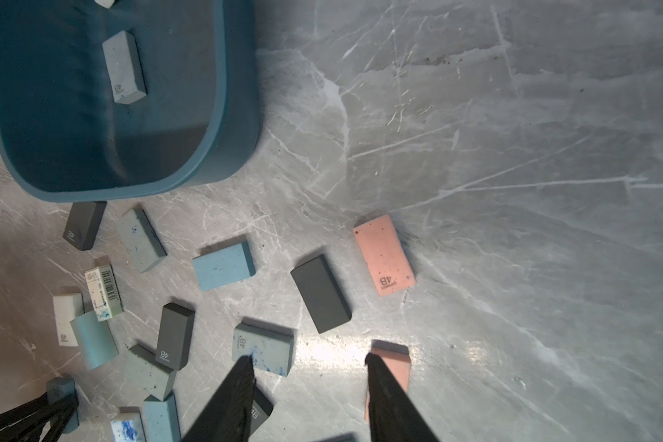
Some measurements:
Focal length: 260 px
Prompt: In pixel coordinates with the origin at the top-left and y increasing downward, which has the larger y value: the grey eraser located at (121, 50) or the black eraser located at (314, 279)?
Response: The black eraser.

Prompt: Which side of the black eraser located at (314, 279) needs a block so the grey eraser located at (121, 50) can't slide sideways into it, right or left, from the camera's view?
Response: Left.

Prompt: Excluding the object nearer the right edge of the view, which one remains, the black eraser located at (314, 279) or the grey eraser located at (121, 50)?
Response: The grey eraser.

